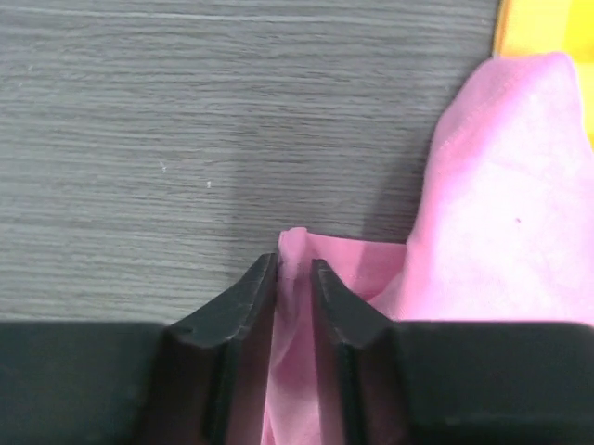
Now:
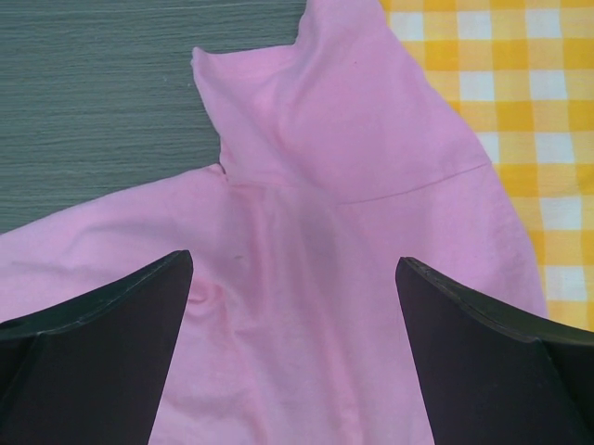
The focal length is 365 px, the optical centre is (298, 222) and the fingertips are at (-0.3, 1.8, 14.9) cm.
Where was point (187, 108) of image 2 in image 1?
[205, 232]
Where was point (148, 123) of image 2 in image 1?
[133, 254]
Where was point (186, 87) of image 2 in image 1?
[203, 189]
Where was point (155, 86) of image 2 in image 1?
[145, 181]
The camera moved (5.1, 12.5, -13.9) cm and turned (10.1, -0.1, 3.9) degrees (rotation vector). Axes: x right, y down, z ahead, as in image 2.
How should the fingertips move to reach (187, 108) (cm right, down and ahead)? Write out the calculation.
In image 1: (205, 232)
Lens distortion: small
Without the rotation = (205, 232) rotated by (-10.1, 0.1, -3.9) degrees = (207, 304)
Disparity in y = 304 - 108 = 196 px
Pixels from centre = 304 - 222 = 82 px
Depth = (focal length * move down - pixels from centre * move ahead) / disparity = (365 * 12.5 - 82 * (-13.9)) / 196 = (4562.5 - (-1139.8)) / 196 = 5702.3 / 196 = 29.1 cm
Right of the camera ≈ -9.0 cm
Down from the camera ≈ -9.1 cm
From the fingertips = (right, down, depth) - fingertips = (-9.0, -9.1, 29.1) - (-0.3, 1.8, 14.9) = (-8.7, -10.9, 14.2) cm
Between the fingers? no
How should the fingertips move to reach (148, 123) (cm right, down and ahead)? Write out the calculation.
In image 1: (133, 254)
Lens distortion: small
Without the rotation = (133, 254) rotated by (-10.1, 0.1, -3.9) degrees = (133, 332)
Disparity in y = 332 - 123 = 209 px
Pixels from centre = 332 - 222 = 110 px
Depth = (focal length * move down - pixels from centre * move ahead) / disparity = (365 * 12.5 - 110 * (-13.9)) / 209 = (4562.5 - (-1529)) / 209 = 6091.5 / 209 = 29.1 cm
Right of the camera = (x - centre x) * depth / focal length = (148 - 298) * 29.1 / 365 = -12.0 cm
Down from the camera = (y - centre y) * depth / focal length = (123 - 222) * 29.1 / 365 = -7.9 cm
From the fingertips = (right, down, depth) - fingertips = (-12.0, -7.9, 29.1) - (-0.3, 1.8, 14.9) = (-11.7, -9.7, 14.2) cm
Between the fingers? no
